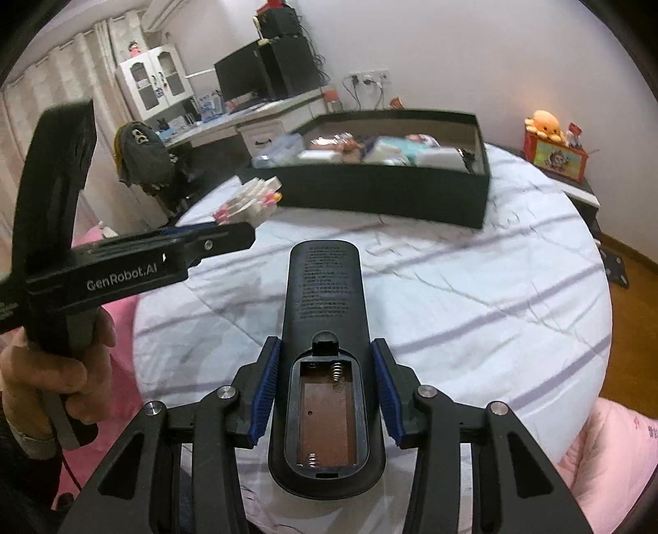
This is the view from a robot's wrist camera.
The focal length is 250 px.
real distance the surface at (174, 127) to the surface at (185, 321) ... 2.54 m.
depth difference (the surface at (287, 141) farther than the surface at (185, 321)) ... 0.09 m.
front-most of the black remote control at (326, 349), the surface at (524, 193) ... The black remote control at (326, 349).
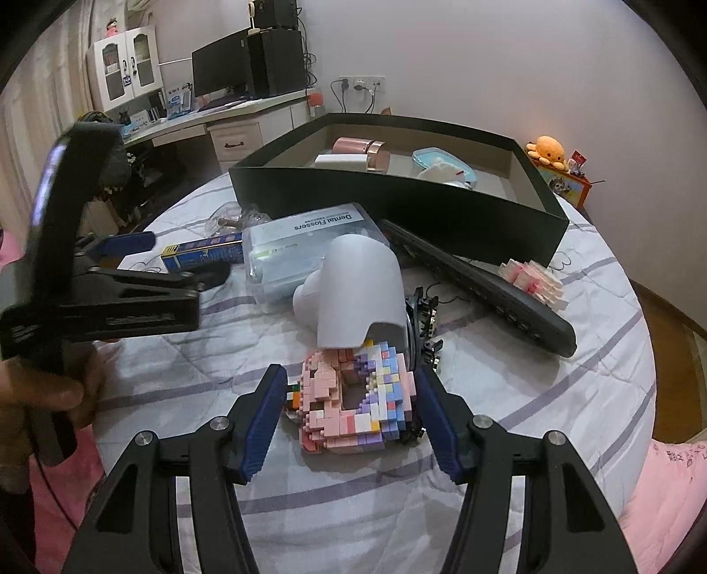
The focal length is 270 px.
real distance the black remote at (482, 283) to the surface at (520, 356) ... 0.05 m.
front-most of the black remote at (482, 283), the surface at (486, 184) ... The black remote at (482, 283).
